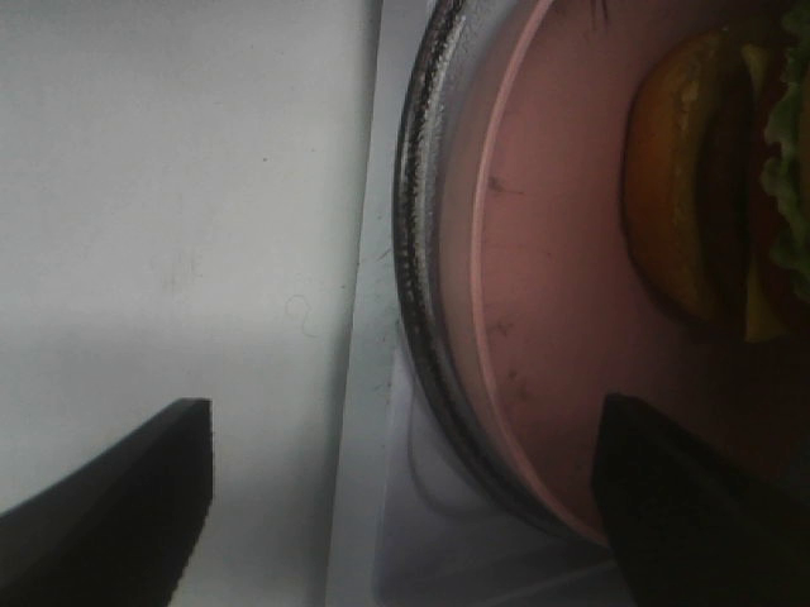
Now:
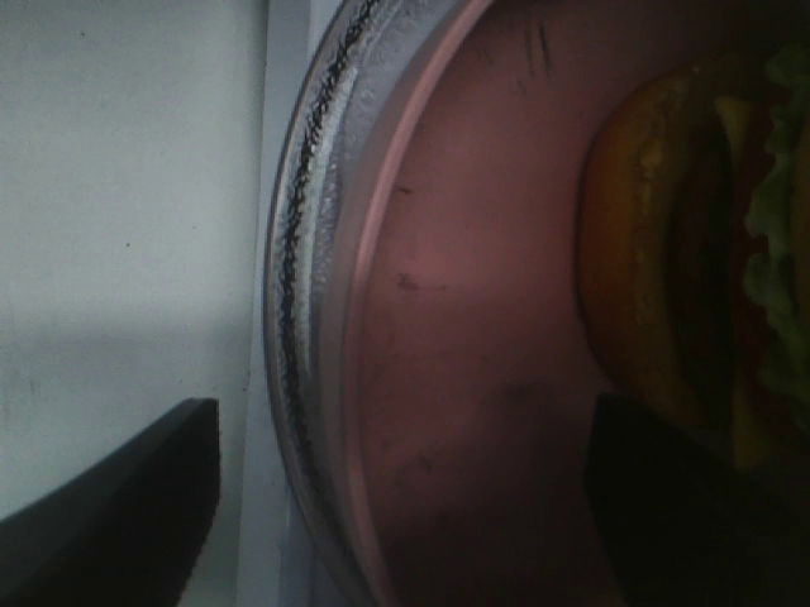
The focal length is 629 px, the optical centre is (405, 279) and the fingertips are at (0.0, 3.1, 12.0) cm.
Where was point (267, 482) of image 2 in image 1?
[378, 339]
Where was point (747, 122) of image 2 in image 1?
[770, 61]
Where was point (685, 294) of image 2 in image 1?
[714, 201]
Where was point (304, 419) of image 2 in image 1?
[418, 286]
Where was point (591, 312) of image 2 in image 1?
[633, 222]
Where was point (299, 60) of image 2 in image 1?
out of view
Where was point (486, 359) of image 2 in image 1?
[550, 255]
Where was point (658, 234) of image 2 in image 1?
[694, 155]
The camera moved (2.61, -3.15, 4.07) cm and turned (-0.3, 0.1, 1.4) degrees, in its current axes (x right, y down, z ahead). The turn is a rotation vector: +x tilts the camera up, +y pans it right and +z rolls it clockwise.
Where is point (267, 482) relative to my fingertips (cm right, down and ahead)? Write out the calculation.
Same point in image 1: (378, 339)
Lens distortion: small
Corrected for the turn = (378, 339) rotated by (0.3, -0.1, -1.4) degrees = (378, 336)
Shift in y = 336 - 482 = -146 px
Pixels from centre = 336 - 279 = 57 px
Depth = (focal length * move down - pixels from centre * move ahead) / shift = (629 * (-3.15) - 57 * 4.07) / (-146) = (-1981.35 - 231.99) / (-146) = -2213.34 / (-146) = 15.2 cm
Right of the camera = (x - centre x) * depth / focal length = (267 - 405) * 15.2 / 629 = -3.3 cm
Down from the camera = (y - centre y) * depth / focal length = (482 - 279) * 15.2 / 629 = 4.9 cm
From the fingertips = (right, down, depth) - fingertips = (-3.3, 4.9, 15.2) - (0.0, 3.1, 12.0) = (-3.3, 1.8, 3.2) cm
Between the fingers? no
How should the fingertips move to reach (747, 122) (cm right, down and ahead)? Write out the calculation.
Same point in image 1: (770, 61)
Lens distortion: small
Corrected for the turn = (770, 61) rotated by (0.3, -0.1, -1.4) degrees = (764, 49)
Shift in y = 49 - 122 = -73 px
Pixels from centre = 49 - 279 = -230 px
Depth = (focal length * move down - pixels from centre * move ahead) / shift = (629 * (-3.15) - (-230) * 4.07) / (-73) = (-1981.35 - (-936.1)) / (-73) = -1045.25 / (-73) = 14.3 cm
Right of the camera = (x - centre x) * depth / focal length = (747 - 405) * 14.3 / 629 = 7.8 cm
Down from the camera = (y - centre y) * depth / focal length = (122 - 279) * 14.3 / 629 = -3.6 cm
From the fingertips = (right, down, depth) - fingertips = (7.8, -3.6, 14.3) - (0.0, 3.1, 12.0) = (7.8, -6.7, 2.3) cm
Between the fingers? no
